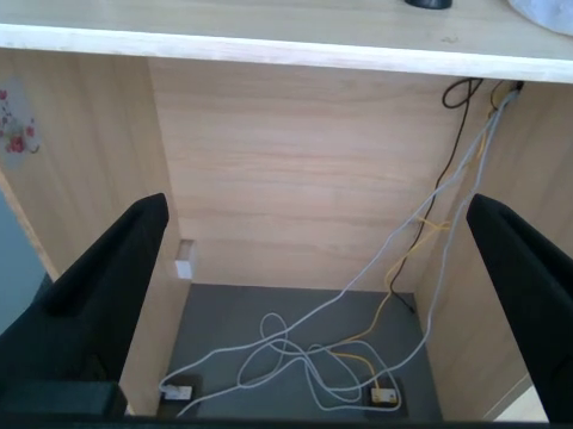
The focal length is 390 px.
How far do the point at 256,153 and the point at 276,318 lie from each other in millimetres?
535

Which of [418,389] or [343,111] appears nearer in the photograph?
[343,111]

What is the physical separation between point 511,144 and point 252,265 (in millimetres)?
763

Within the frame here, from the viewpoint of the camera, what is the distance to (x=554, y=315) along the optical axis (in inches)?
3.54

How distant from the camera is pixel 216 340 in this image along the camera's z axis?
116.8cm

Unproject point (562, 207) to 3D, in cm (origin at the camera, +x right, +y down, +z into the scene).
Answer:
(46.2, -1.1, 66.5)

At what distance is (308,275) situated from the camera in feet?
4.162

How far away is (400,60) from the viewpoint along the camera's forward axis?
0.299 meters

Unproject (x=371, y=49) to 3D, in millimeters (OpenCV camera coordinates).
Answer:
(63, -121, 295)

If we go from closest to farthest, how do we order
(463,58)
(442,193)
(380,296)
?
(463,58) → (442,193) → (380,296)

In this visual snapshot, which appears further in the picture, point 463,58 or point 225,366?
point 225,366

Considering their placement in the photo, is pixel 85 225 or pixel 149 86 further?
pixel 149 86

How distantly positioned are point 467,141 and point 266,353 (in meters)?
0.773

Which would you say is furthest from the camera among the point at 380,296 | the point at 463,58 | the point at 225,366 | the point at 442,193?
the point at 380,296

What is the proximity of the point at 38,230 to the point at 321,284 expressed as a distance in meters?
0.947

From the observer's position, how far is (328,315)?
1231 mm

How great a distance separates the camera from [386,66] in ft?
0.993

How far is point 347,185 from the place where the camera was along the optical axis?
3.363ft

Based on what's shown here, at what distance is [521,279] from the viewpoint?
0.104 meters

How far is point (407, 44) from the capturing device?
0.306m

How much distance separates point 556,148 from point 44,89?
2.543 ft

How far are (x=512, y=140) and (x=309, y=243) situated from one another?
0.581 meters

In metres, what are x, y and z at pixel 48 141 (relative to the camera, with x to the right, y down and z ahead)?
(-0.279, -0.086, 0.475)
